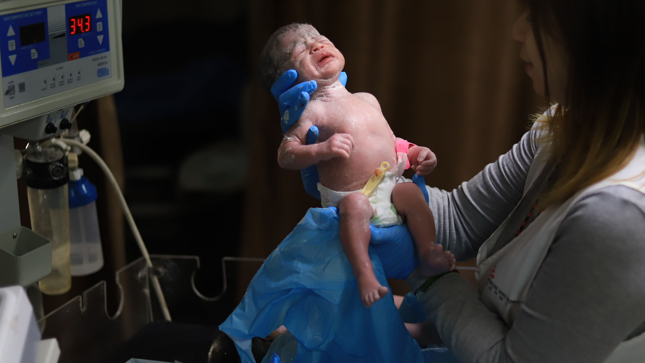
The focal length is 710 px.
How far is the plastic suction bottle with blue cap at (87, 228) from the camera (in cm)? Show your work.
Opposite edges: (81, 168), (84, 275)
True span ≈ 27.9 cm
Apparent span = √((84 - 81)² + (275 - 168)²) = 107 px
Depth = focal length × true span / apparent span = 710 × 27.9 / 107 = 185.1 cm
